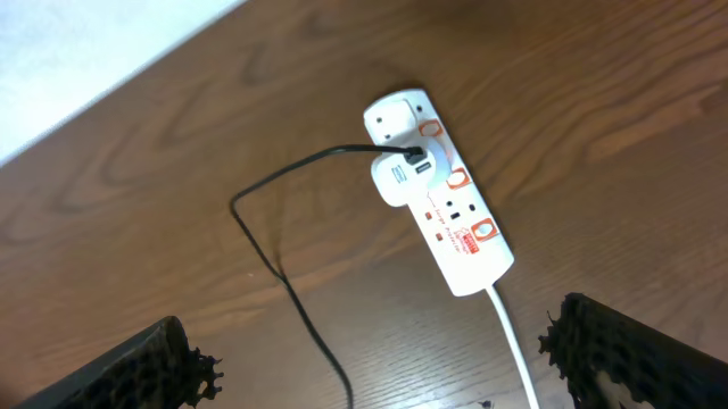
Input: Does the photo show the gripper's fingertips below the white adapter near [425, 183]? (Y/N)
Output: Y.
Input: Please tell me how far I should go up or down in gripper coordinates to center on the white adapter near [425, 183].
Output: Down by 51 mm.
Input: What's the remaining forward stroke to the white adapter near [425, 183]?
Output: 239 mm.
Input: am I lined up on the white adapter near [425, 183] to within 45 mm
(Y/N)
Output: N.
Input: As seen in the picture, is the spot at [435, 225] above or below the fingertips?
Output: Above.
